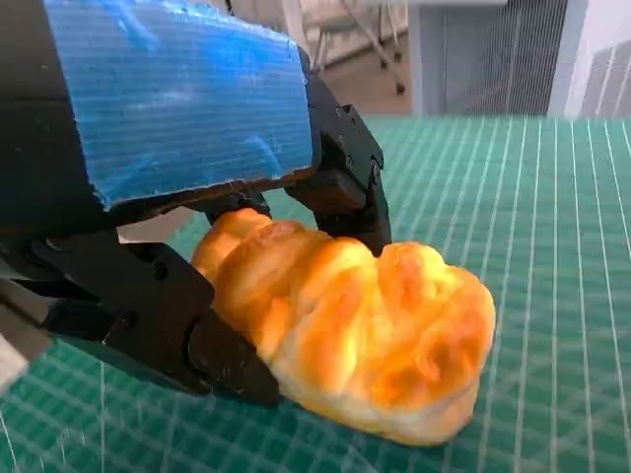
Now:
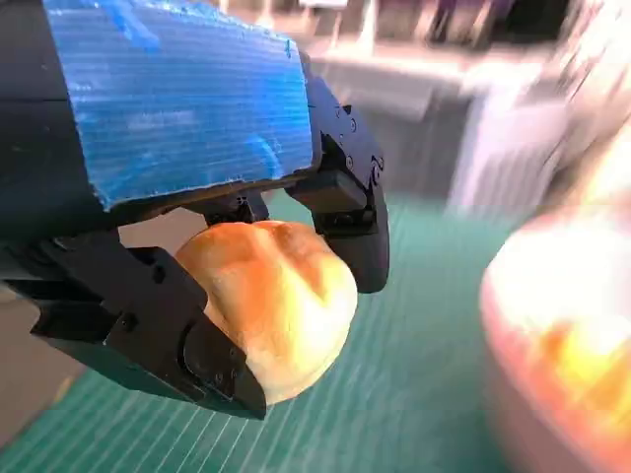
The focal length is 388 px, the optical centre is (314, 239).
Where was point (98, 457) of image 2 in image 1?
out of view
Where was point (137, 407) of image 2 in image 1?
out of view
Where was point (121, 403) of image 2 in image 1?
out of view
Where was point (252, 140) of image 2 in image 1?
moved
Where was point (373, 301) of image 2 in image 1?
hidden
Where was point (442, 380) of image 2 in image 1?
[559, 459]
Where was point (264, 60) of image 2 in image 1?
moved
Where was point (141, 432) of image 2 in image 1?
out of view
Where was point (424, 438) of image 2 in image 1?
out of view
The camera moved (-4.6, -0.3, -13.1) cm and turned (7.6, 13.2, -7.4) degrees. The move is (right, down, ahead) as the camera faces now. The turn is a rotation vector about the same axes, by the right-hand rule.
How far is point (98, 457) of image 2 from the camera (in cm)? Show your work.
In image 1: out of view, so can't triangulate
Estimated depth ≈ 19.4 cm
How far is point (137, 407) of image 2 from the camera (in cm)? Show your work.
In image 1: out of view, so can't triangulate
Estimated depth ≈ 22.0 cm
